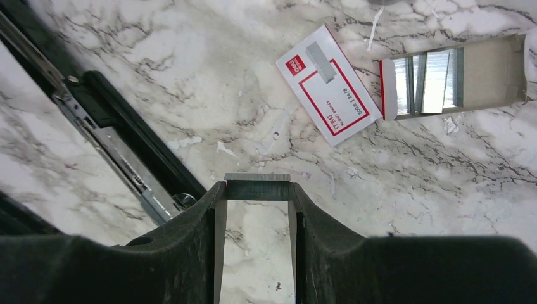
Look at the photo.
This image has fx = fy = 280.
true length of the white-and-red box at (314, 66) (inches) = 3
the white-and-red box at (314, 66) depth value (inches) = 7
